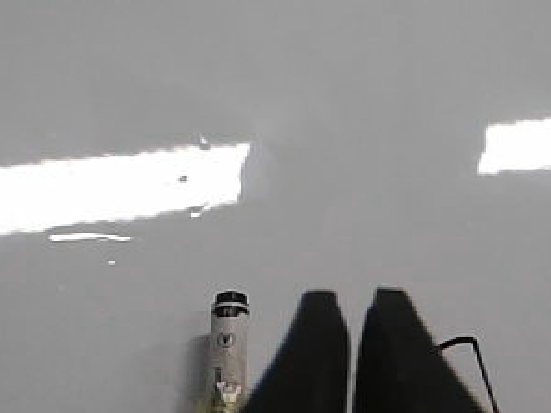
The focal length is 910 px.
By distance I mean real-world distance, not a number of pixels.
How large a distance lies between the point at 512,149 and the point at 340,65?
0.387 ft

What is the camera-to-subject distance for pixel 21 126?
421mm

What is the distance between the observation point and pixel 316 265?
0.453m

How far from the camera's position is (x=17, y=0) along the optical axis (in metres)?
0.446

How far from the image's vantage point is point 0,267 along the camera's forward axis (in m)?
0.386

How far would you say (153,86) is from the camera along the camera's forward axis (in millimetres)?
459

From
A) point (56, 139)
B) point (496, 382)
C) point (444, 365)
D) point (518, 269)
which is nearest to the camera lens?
point (444, 365)

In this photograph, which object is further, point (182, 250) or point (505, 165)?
point (505, 165)

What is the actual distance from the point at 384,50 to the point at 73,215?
0.219m

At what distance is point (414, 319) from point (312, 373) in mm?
16

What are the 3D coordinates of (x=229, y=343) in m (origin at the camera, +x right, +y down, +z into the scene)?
(-0.018, 0.055, 0.384)

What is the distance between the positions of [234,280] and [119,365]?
0.067m

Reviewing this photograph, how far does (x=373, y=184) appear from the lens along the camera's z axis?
48.9 cm

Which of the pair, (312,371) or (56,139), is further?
(56,139)

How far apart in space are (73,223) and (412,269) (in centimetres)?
17.3

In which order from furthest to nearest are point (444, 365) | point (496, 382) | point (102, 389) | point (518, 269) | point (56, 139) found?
1. point (518, 269)
2. point (496, 382)
3. point (56, 139)
4. point (102, 389)
5. point (444, 365)

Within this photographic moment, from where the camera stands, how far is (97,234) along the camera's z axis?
41.2 centimetres

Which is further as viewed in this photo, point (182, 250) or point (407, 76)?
point (407, 76)

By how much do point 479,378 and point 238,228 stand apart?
14.1cm

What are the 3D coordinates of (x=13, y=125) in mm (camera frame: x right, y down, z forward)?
(-116, -37, 420)

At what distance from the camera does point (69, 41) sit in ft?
1.475

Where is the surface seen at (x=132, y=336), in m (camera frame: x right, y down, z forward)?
(-0.059, 0.053, 0.399)

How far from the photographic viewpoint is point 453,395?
3.51 inches
